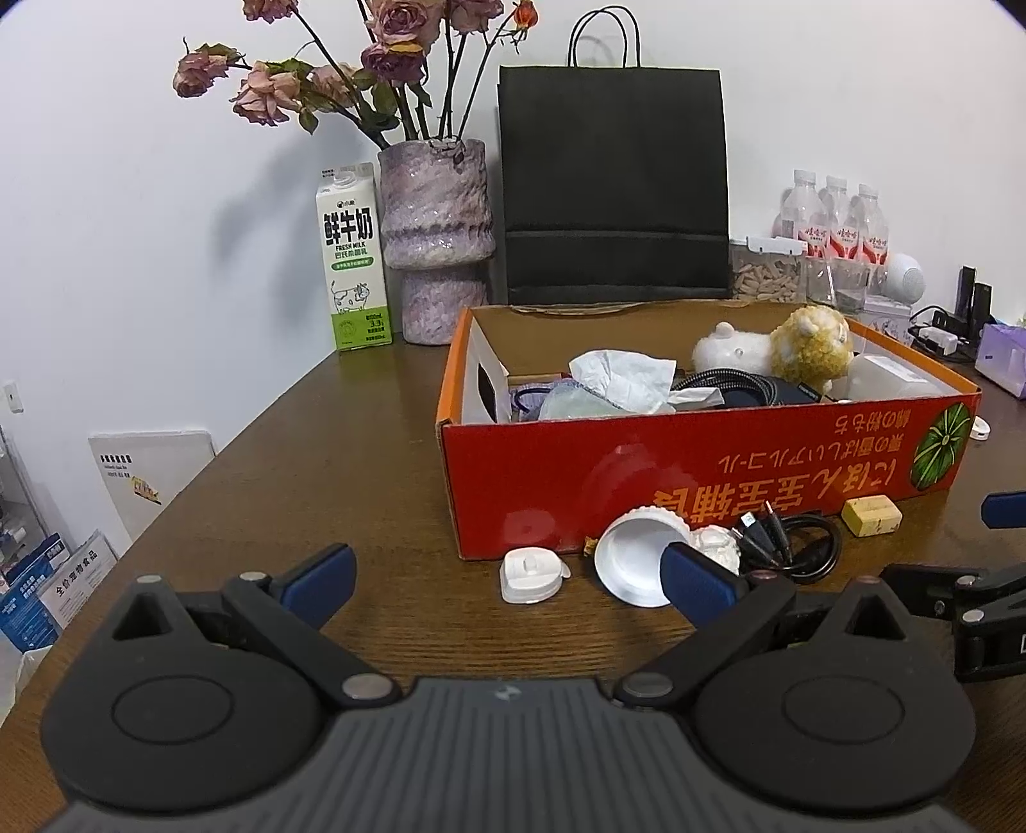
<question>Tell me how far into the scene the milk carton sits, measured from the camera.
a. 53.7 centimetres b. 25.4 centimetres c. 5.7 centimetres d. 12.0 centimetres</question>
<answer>a</answer>
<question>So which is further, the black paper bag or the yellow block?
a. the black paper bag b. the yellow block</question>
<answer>a</answer>
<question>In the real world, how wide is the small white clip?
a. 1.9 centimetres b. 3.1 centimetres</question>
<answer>b</answer>
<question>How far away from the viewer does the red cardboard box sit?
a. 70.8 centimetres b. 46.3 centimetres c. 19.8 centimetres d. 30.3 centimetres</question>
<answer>c</answer>
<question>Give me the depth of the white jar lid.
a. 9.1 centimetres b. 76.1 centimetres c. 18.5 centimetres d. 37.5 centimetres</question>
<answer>c</answer>
